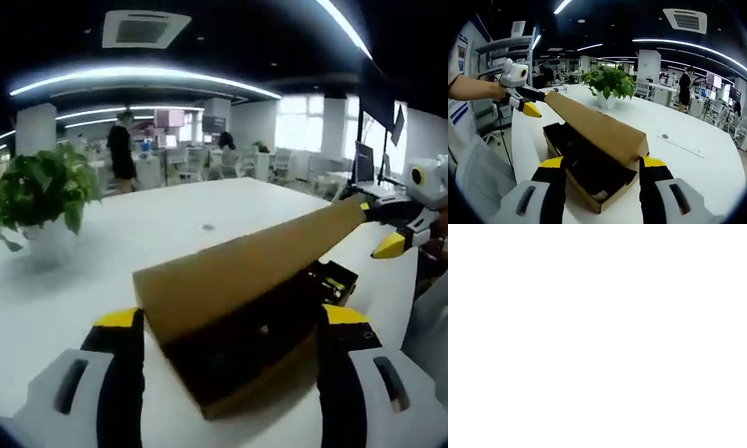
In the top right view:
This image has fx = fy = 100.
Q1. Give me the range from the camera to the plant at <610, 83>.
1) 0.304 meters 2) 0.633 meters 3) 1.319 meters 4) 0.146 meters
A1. 2) 0.633 meters

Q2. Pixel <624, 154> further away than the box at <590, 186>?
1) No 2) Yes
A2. 1) No

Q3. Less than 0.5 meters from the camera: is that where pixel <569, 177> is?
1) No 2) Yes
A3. 2) Yes

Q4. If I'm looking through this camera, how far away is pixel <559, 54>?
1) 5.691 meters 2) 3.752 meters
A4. 1) 5.691 meters

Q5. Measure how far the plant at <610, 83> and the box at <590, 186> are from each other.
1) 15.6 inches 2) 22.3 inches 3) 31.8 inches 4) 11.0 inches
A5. 2) 22.3 inches

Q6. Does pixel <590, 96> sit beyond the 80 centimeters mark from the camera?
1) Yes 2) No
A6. 1) Yes

